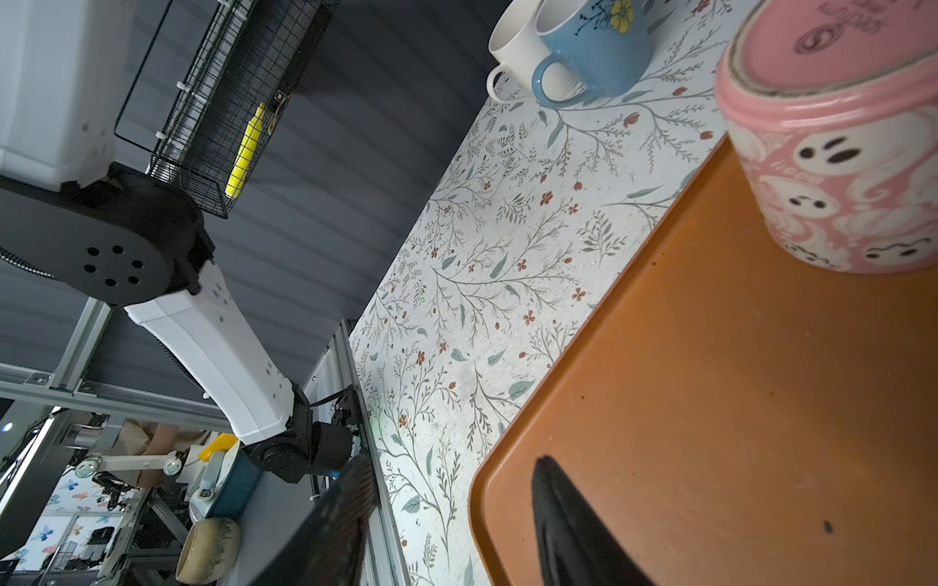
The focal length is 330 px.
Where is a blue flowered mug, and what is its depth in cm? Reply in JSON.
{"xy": [594, 33], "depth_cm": 29.4}
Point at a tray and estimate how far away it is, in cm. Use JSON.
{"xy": [731, 409], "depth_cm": 18.7}
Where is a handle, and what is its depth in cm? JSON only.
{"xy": [555, 57], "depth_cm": 31.9}
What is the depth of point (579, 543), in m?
0.062
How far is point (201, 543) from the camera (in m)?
0.636
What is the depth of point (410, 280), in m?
0.557
